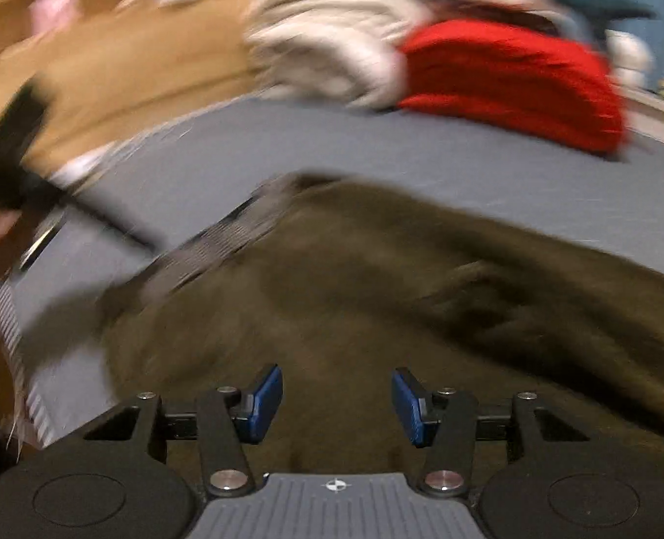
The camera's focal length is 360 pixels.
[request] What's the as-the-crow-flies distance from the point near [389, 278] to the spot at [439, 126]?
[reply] ~0.632 m.
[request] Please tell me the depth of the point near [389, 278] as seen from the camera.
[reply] ~0.323 m.
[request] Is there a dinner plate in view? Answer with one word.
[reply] No
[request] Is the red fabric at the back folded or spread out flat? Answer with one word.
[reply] Folded
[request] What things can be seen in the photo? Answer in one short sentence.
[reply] A dark brown garment, a grey-blue surface like a bed, red, cream and tan fabrics, a blurry black tool on the left, and a gripper with blue-tipped fingers are in view.
